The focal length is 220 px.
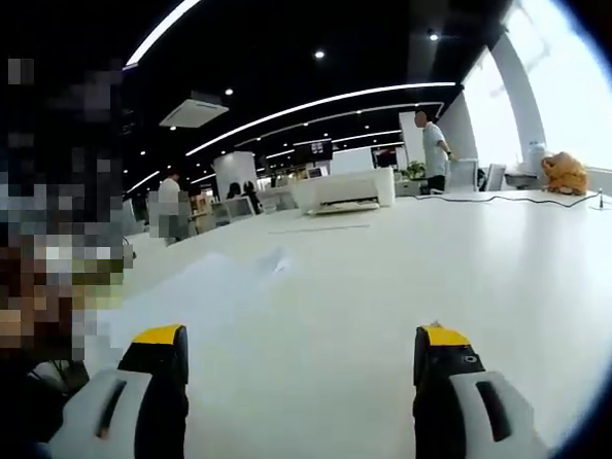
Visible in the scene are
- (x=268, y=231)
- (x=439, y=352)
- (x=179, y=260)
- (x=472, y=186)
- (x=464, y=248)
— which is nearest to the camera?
(x=439, y=352)

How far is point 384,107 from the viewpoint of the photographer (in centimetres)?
444.9

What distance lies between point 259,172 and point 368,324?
6.386 metres

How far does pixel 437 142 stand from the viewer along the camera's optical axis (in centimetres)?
212.1

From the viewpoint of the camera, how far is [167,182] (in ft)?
9.909

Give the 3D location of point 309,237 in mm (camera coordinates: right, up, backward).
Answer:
(9, -18, -514)

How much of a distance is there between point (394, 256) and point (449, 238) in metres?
0.125

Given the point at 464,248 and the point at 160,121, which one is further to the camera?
the point at 160,121

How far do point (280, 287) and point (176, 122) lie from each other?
3952mm

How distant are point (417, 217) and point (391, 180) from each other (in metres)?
0.260

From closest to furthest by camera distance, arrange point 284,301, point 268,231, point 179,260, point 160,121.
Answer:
point 284,301 → point 179,260 → point 268,231 → point 160,121

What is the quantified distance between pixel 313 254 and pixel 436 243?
213mm

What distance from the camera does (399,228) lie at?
0.443 meters

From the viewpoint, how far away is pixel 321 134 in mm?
5861

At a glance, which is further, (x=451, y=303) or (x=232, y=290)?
(x=232, y=290)

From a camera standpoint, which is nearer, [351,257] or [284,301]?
[284,301]

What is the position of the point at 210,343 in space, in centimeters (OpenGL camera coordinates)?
(-8.5, -10.2, -16.2)

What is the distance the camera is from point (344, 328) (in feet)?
0.538

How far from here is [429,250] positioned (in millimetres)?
289

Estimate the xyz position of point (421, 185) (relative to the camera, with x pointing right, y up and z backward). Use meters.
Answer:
(1.675, 0.634, -2.773)

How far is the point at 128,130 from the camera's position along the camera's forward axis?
60.9 cm

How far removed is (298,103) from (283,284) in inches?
177.81

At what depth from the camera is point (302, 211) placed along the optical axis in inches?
36.95
